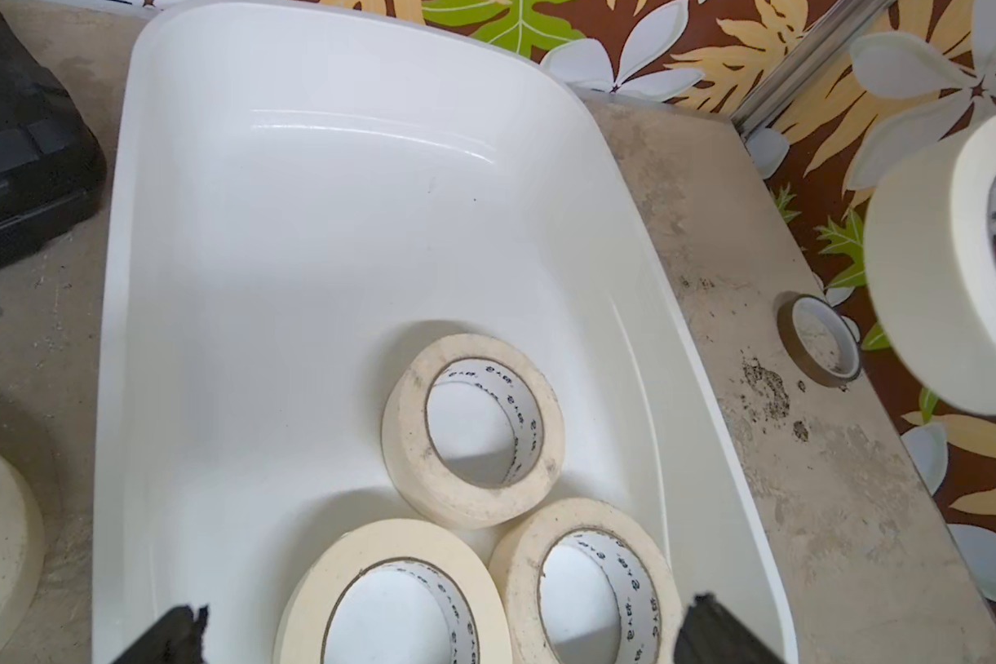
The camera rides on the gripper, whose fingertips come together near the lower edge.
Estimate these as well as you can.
Q1. how far forward along the tool axis is the smooth white plastic tub @ (374,194) relative to the finger tips
Answer in inches.
A1. about 14.5 inches

Q2. teleop check: sideways distance from claw to the smooth white plastic tub @ (374,194) (inches)?
A2. 2.4 inches to the left

Q3. Measure the gap from the fingertips to the removed art tape roll @ (993,347). Answer in inches.
A3. about 9.2 inches

